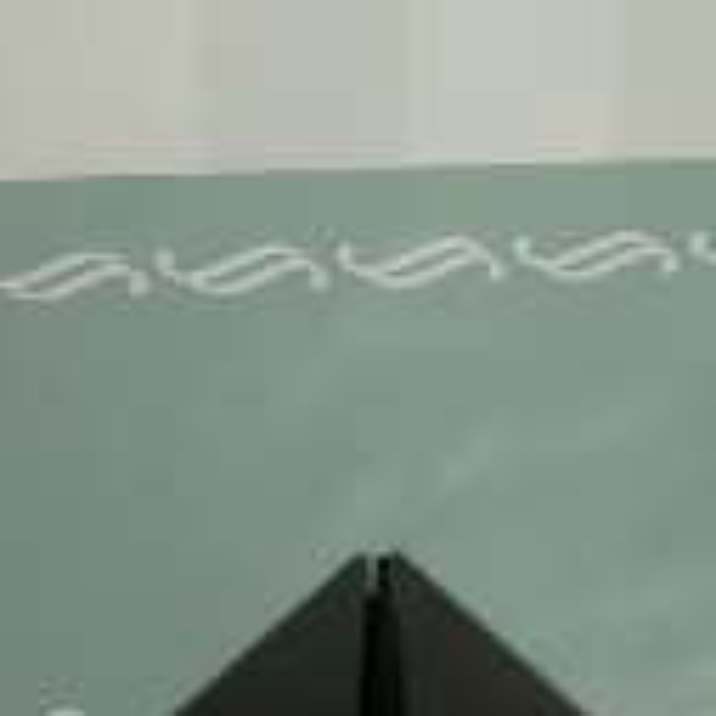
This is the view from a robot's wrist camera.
Given 0.7 metres, is the spot at 701,684 nearer the camera than that?
Yes.
If I'm looking through this camera, how far away is the spot at 70,510, in m?
Approximately 0.275 metres.
Find the depth of the spot at 679,8. (Unit: m)
Approximately 0.256 metres.
What's the camera's distance to the spot at 76,482, in m?
Approximately 0.274 metres.
Checking: how far is the spot at 684,577 from the spot at 679,8, in m?
Approximately 0.123 metres.
How far does the spot at 358,487 lie from the point of view of this shot, in m?
Approximately 0.278 metres.
Tell me the distance from the viewpoint to the spot at 684,577. (Unit: m)
Approximately 0.288 metres.
